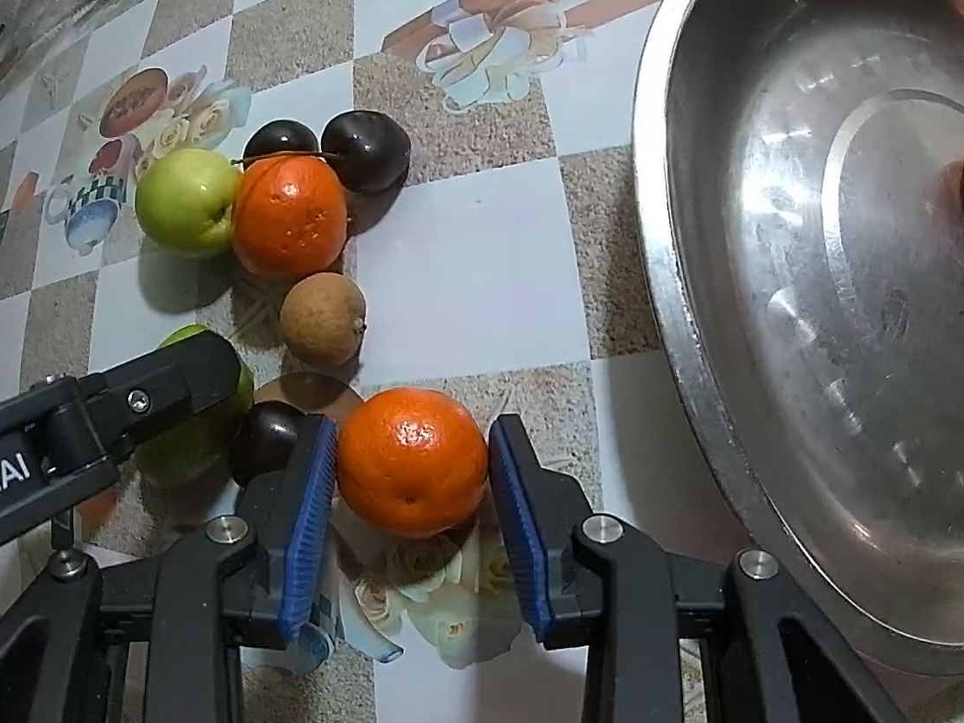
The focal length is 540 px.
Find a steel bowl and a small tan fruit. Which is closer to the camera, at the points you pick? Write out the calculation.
Steel bowl: pixel (852, 332), depth ≈ 10.7 cm
Small tan fruit: pixel (324, 309), depth ≈ 14.1 cm
Compare the depths: 10.7 < 14.1
Closer to the camera: steel bowl
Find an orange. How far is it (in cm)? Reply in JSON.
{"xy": [411, 454], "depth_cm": 11.1}
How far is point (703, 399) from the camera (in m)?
0.092
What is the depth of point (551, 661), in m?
0.113
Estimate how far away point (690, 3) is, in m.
0.114
